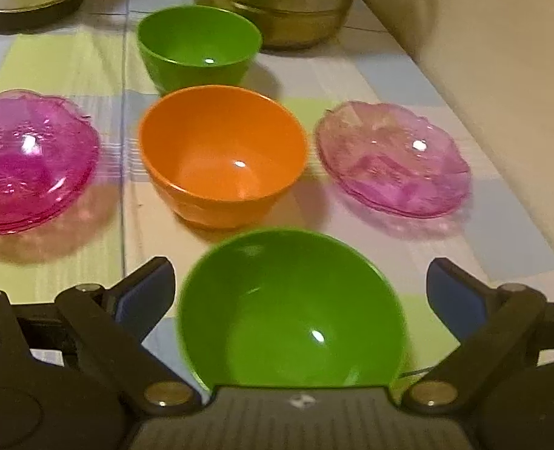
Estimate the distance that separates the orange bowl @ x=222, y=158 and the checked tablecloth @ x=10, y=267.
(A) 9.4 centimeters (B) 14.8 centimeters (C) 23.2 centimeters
C
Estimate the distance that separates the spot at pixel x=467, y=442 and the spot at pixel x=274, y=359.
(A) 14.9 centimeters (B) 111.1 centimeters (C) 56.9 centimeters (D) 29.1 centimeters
D
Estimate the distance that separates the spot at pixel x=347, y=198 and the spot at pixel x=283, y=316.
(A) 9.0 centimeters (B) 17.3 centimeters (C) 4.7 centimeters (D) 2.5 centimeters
B
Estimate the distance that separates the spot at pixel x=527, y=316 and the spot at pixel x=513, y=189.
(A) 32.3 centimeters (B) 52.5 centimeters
B
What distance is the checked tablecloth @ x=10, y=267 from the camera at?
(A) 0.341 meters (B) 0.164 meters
A
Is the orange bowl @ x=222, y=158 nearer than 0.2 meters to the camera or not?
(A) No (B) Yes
A
